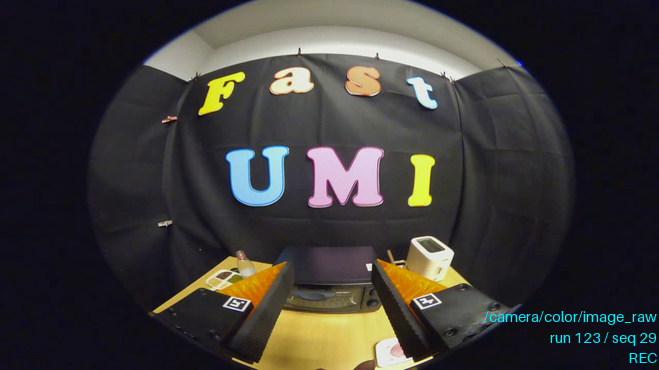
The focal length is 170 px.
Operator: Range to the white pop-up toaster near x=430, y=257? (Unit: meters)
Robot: approximately 0.481 metres
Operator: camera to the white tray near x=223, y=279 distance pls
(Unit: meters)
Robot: approximately 0.513 metres
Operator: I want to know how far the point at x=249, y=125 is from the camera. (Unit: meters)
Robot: approximately 0.673 metres
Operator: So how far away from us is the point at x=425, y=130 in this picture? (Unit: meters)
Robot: approximately 0.703 metres
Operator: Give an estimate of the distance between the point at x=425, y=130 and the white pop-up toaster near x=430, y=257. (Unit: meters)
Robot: approximately 0.675 metres
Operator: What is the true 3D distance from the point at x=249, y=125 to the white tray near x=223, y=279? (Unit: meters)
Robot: approximately 0.856 metres
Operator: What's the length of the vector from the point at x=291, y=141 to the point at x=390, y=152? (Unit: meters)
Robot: approximately 0.451 metres
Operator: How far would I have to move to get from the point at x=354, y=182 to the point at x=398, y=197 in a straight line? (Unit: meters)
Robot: approximately 0.223 metres
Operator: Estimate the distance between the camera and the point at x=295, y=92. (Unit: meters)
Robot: approximately 0.675 metres
